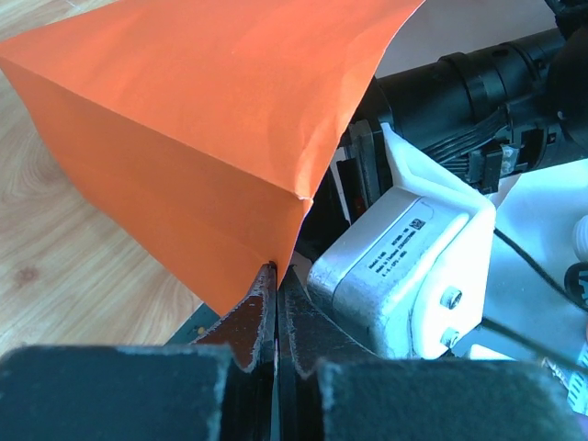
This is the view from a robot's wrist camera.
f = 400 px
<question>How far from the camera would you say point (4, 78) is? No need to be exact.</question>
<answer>About 30 cm from the camera.</answer>
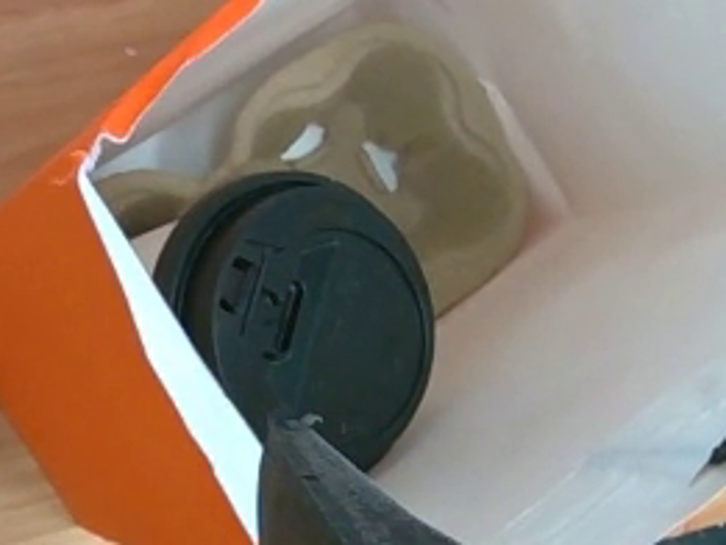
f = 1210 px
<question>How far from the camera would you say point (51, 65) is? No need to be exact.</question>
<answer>About 45 cm from the camera.</answer>
